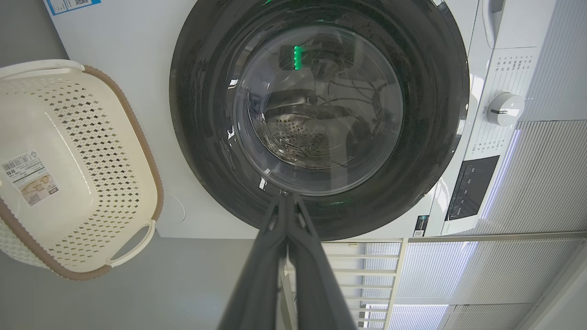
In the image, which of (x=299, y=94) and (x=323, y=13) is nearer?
(x=323, y=13)

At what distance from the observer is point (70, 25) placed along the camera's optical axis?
0.335 metres

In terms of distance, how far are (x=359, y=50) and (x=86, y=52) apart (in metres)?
0.443

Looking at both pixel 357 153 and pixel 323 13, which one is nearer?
pixel 323 13

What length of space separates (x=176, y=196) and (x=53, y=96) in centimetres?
26.7

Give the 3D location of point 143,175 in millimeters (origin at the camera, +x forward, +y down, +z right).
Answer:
(418, 31, -282)

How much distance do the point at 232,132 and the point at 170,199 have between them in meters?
0.240

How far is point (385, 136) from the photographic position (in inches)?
14.87

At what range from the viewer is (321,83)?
370mm

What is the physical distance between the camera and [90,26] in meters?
0.334

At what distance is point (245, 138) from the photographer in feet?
1.340

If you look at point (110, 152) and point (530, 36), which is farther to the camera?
point (110, 152)

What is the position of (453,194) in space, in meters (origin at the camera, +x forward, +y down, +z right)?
(0.417, 0.067, 0.306)

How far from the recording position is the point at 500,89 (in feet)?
1.085

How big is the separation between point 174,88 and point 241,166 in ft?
0.542

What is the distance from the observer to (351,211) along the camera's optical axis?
0.413m

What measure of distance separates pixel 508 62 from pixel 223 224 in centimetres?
59.5

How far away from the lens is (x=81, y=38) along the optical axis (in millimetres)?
343

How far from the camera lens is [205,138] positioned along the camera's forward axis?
36.9cm

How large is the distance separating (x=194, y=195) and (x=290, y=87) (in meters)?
0.307

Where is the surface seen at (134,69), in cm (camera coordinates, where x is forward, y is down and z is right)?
(36.0, -14.8, -26.1)
